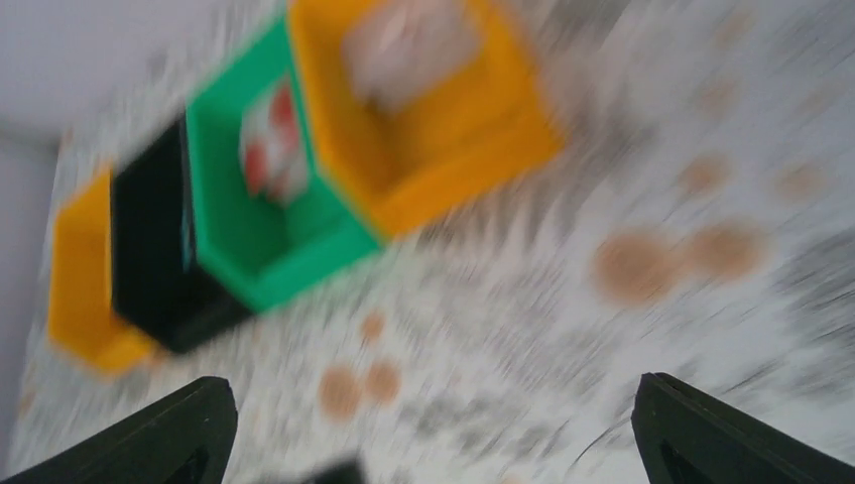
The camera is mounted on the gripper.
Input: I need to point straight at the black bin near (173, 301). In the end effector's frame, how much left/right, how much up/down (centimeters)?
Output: left 23.5 and down 13.7
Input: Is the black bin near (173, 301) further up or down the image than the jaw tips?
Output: up
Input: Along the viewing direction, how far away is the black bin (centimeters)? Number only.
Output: 38.1
